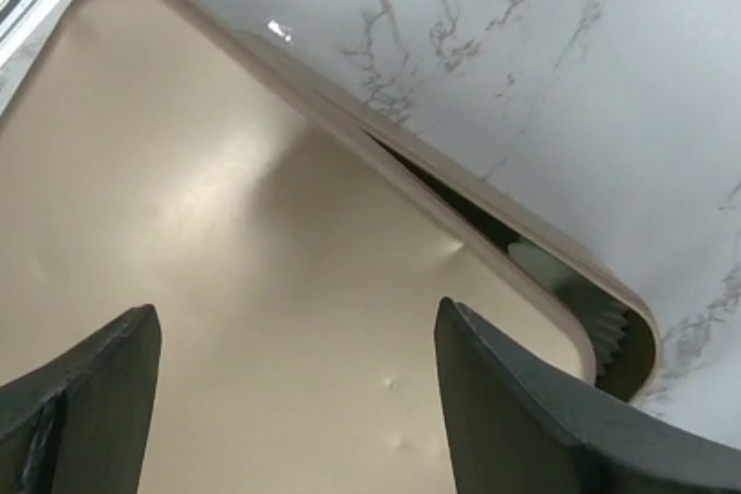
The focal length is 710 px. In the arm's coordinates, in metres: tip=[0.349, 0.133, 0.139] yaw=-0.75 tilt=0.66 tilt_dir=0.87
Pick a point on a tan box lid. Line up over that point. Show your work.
Tan box lid: pixel (152, 169)
Where the gripper would land: (302, 260)
Gap right in the image: about -0.042 m
Gap up in the image: about 0.025 m
Image right, in the arm's axes = (cos(yaw), sin(yaw)) = (cos(-0.75), sin(-0.75)) = (0.732, -0.682)
Image up, in the arm's axes = (-sin(yaw), cos(yaw)) = (0.682, 0.732)
Move = gap right * image right + gap up * image up = -0.042 * (0.732, -0.682) + 0.025 * (0.682, 0.732) = (-0.014, 0.047) m
Goal = tip + move = (0.349, 0.133) + (-0.014, 0.047) = (0.335, 0.180) m
Distance to move = sqrt((-0.014)^2 + 0.047^2) = 0.049 m
Lined up before the move (within 0.02 m)? 0.049 >= 0.02, so no
